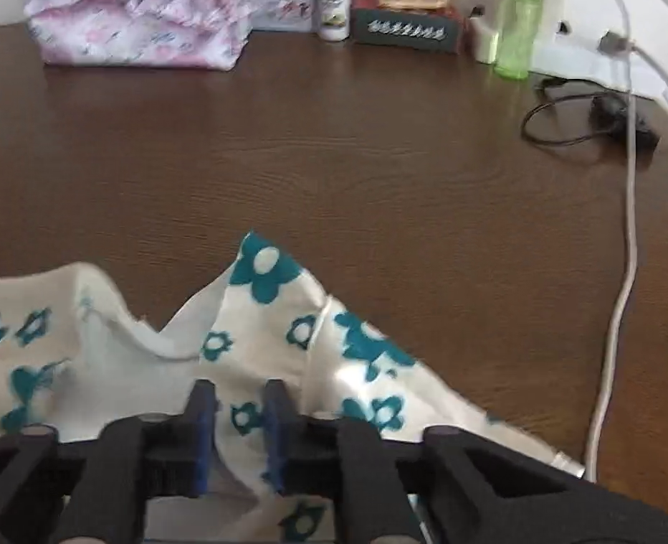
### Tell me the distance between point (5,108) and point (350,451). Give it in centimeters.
It's about 39.5 cm.

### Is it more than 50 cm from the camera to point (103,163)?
nope

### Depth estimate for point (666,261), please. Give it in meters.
That's 0.261 m.

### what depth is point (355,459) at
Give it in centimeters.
It's about 8.2 cm away.

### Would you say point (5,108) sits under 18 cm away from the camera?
nope

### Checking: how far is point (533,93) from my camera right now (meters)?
About 0.424 m.

